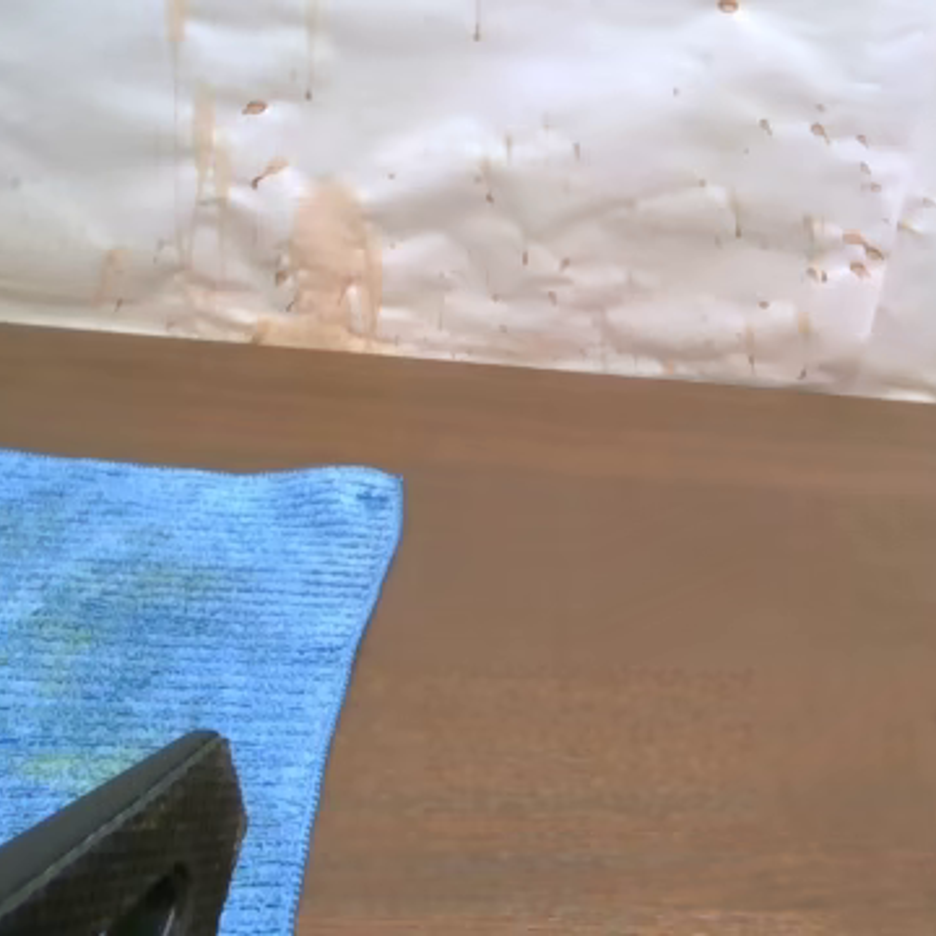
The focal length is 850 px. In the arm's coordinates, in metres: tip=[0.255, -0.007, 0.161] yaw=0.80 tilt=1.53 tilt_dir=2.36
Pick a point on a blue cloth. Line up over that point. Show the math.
Blue cloth: pixel (19, 648)
Going straight down, the gripper lands: below the image
Error right in the image: about -0.203 m
Error up in the image: about 0.166 m
Image right, in the arm's axes = (cos(yaw), sin(yaw)) = (cos(0.80), sin(0.80)) = (0.697, 0.717)
Image up, in the arm's axes = (-sin(yaw), cos(yaw)) = (-0.717, 0.697)
Move = error right * image right + error up * image up = -0.203 * (0.697, 0.717) + 0.166 * (-0.717, 0.697) = (-0.261, -0.030) m
Target = tip + move = (0.255, -0.007) + (-0.261, -0.030) = (-0.006, -0.037) m
Distance to move = sqrt((-0.261)^2 + (-0.030)^2) = 0.263 m
Lined up to begin with (within 0.02 m)? 0.263 >= 0.02, so no
